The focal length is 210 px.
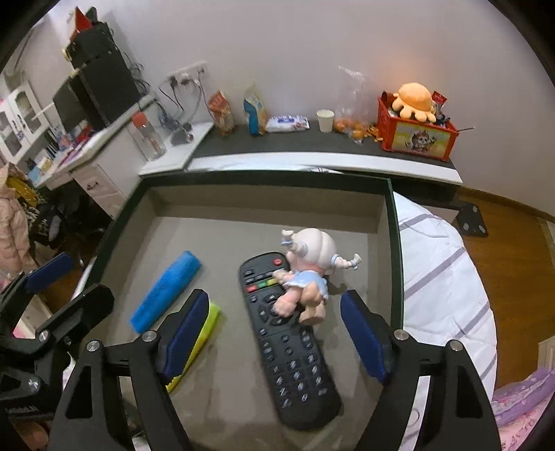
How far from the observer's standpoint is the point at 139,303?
0.20 metres

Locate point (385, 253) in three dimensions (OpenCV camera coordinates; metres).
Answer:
(0.091, 0.013, 0.156)

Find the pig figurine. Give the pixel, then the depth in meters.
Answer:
(307, 272), 0.150 meters

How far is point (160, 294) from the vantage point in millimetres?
181

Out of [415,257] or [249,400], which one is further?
[415,257]

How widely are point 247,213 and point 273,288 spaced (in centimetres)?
9.3

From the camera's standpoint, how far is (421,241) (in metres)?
0.18

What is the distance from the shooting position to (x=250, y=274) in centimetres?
18.2

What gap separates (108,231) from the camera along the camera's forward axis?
189 mm

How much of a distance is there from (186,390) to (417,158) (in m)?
0.97

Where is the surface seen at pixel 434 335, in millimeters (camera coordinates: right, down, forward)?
(139, 85, 132)

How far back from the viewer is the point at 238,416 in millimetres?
126

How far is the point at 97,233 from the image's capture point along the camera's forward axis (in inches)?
53.48

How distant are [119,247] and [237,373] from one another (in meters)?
0.19

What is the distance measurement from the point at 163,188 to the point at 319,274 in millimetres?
207

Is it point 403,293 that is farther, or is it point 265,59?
point 265,59

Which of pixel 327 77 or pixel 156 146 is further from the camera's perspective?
pixel 156 146

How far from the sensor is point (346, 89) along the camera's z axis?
26.54 inches

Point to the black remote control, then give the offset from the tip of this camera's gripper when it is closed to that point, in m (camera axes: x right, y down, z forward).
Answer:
[288, 342], offset (0.010, 0.039, 0.014)
